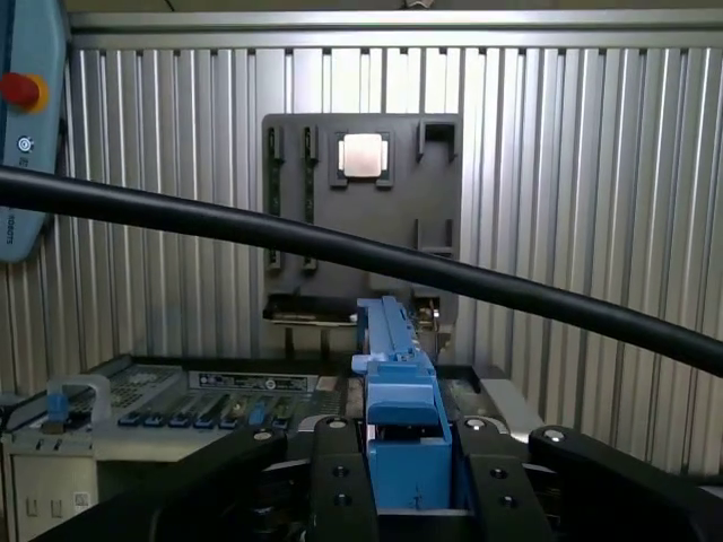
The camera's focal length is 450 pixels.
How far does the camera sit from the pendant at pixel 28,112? Approximately 0.433m.
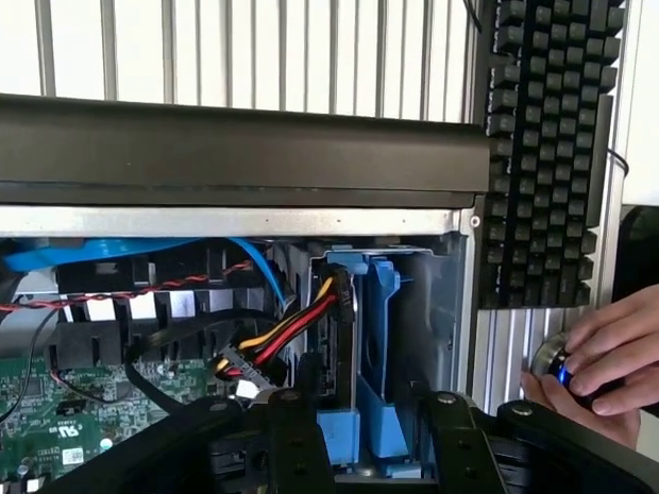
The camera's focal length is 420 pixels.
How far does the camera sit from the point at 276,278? Approximately 0.232m.
